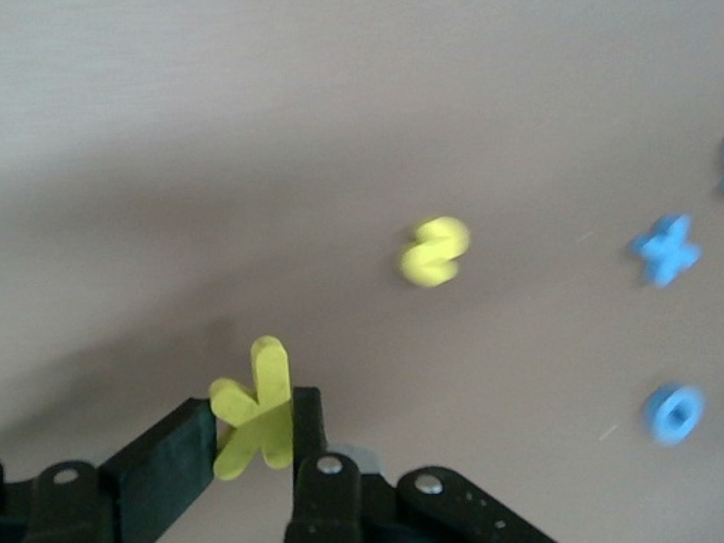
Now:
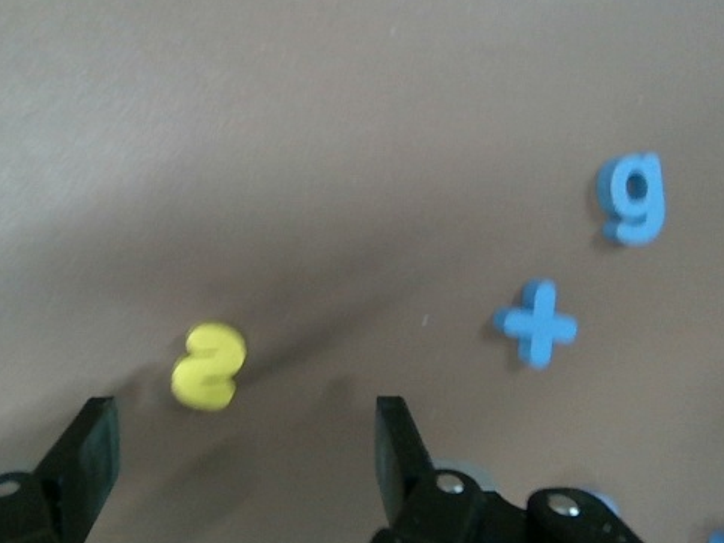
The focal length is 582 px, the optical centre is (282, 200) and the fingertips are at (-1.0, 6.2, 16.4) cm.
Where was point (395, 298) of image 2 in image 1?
[564, 218]
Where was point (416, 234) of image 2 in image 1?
[588, 167]
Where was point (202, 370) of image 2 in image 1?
[431, 253]
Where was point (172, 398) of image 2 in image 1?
[395, 276]
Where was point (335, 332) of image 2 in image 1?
[520, 238]
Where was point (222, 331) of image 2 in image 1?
[453, 223]
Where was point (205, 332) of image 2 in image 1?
[438, 224]
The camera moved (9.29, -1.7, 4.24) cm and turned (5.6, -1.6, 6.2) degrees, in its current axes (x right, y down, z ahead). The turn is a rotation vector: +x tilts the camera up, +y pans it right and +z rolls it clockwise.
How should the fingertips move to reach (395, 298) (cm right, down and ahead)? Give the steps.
Match in image 1: (564, 218)
Lens distortion: small
Corrected for the turn = (564, 218) rotated by (-5.6, 1.6, -6.2) degrees = (589, 244)
Shift in x = 589 - 395 = 194 px
Pixels from centre = 589 - 282 = 307 px
Depth = (focal length * move right - pixels from centre * move ahead) / shift = (582 * 9.29 - 307 * 4.24) / 194 = (5406.78 - 1301.68) / 194 = 4105.1 / 194 = 21.2 cm
Right of the camera = (x - centre x) * depth / focal length = (395 - 282) * 21.2 / 582 = 4.1 cm
Down from the camera = (y - centre y) * depth / focal length = (298 - 200) * 21.2 / 582 = 3.6 cm
Offset = (right, down, depth) - fingertips = (4.1, 3.6, 21.2) - (-1.0, 6.2, 16.4) = (5.1, -2.6, 4.8) cm
Between the fingers? no
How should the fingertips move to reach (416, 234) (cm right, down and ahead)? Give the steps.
Match in image 1: (588, 167)
Lens distortion: small
Corrected for the turn = (588, 167) rotated by (-5.6, 1.6, -6.2) degrees = (606, 190)
Shift in x = 606 - 416 = 190 px
Pixels from centre = 606 - 282 = 324 px
Depth = (focal length * move right - pixels from centre * move ahead) / shift = (582 * 9.29 - 324 * 4.24) / 190 = (5406.78 - 1373.76) / 190 = 4033.02 / 190 = 21.2 cm
Right of the camera = (x - centre x) * depth / focal length = (416 - 282) * 21.2 / 582 = 4.9 cm
Down from the camera = (y - centre y) * depth / focal length = (234 - 200) * 21.2 / 582 = 1.2 cm
Offset = (right, down, depth) - fingertips = (4.9, 1.2, 21.2) - (-1.0, 6.2, 16.4) = (5.9, -5.0, 4.8) cm
Between the fingers? no
